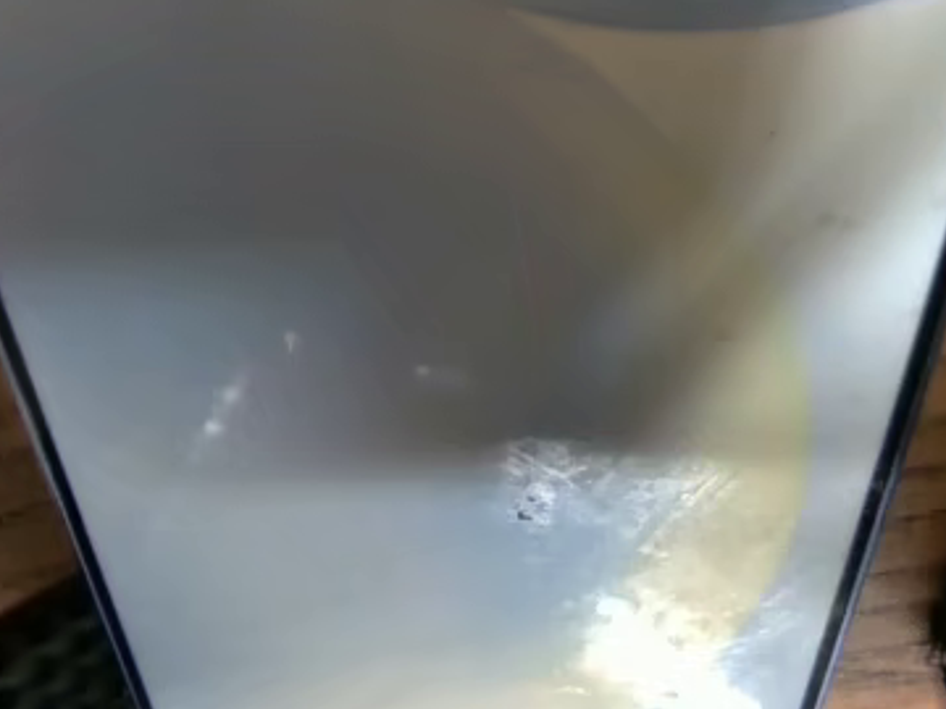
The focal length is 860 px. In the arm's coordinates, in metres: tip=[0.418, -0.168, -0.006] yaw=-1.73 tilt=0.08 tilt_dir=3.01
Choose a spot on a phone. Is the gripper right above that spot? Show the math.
Phone: pixel (463, 140)
Going straight down, the gripper lands at: (500, 614)
Error right in the picture ≈ -0.003 m
Error up in the picture ≈ 0.058 m
Picture right, in the arm's axes = (cos(yaw), sin(yaw)) = (cos(-1.73), sin(-1.73)) = (-0.159, -0.987)
Picture up, in the arm's axes = (-sin(yaw), cos(yaw)) = (0.987, -0.159)
Move = error right × picture right + error up × picture up = -0.003 × (-0.159, -0.987) + 0.058 × (0.987, -0.159) = (0.058, -0.006) m
Target = tip + move = (0.418, -0.168) + (0.058, -0.006) = (0.476, -0.174) m
Length of the move = √(0.058² + (-0.006)²) = 0.058 m
Lined up (within 0.02 m)? 0.058 ≥ 0.02, so no
